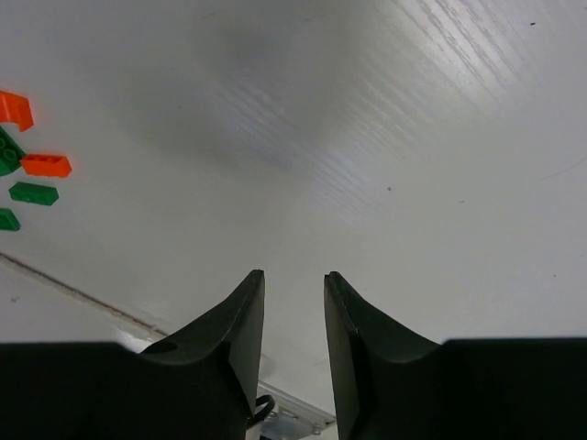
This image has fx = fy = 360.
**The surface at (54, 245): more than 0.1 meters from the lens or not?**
Yes

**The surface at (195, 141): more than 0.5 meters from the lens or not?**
No

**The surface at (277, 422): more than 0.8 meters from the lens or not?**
No

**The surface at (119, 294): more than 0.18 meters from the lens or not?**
Yes

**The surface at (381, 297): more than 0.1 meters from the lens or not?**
Yes

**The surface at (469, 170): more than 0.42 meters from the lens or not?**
No

